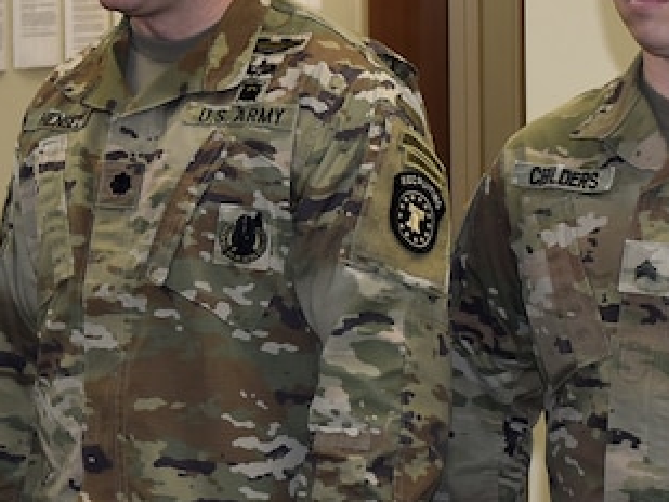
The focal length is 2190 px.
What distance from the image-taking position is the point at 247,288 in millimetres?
2275

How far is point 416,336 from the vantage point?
2.22 meters

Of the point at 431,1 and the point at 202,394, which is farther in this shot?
the point at 431,1

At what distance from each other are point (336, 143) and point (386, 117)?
6 centimetres

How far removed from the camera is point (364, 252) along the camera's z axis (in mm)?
2212

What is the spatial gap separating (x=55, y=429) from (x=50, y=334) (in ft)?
0.34

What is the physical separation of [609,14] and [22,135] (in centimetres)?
177

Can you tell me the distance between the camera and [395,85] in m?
2.32

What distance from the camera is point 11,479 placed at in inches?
96.4

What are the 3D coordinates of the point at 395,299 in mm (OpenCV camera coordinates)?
(61, 49, 2205)

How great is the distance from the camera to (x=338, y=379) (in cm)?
219

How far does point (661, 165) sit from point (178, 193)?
0.50 metres

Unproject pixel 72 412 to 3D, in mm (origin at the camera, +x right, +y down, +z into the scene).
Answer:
(-280, 173, 2331)

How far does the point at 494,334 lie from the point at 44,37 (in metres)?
3.08

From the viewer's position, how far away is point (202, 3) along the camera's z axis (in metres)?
2.37

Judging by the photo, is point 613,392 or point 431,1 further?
point 431,1

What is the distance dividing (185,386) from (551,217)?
0.42 m

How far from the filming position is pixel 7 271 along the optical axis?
2.47 meters

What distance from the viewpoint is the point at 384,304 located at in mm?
2201

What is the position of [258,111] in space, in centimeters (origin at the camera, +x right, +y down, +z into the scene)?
(-8, -15, 230)
